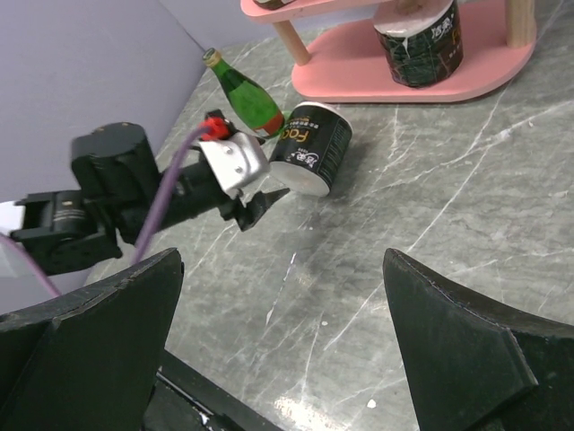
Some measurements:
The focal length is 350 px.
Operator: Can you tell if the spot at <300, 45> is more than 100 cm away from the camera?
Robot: No
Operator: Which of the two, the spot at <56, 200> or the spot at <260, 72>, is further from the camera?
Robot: The spot at <260, 72>
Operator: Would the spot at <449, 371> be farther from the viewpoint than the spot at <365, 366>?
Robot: No
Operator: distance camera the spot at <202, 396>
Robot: 50.0 cm
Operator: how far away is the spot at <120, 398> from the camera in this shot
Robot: 9.7 cm
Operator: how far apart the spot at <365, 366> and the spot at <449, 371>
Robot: 35.0 cm
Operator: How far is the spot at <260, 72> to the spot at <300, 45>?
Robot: 17.4 cm
